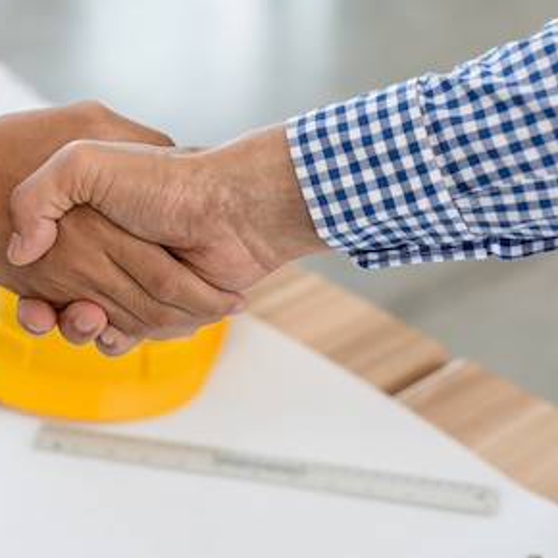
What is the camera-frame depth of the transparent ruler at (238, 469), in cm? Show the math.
Edges: (36, 434), (500, 504)
Actual size across the line of sight ≈ 38.6 cm
Apparent size = sqrt((500 - 36)^2 + (504 - 434)^2) = 469 px
Focal length ≈ 1440 px
Depth = focal length * actual size / apparent size = 1440 * 38.6 / 469 = 118.5 cm
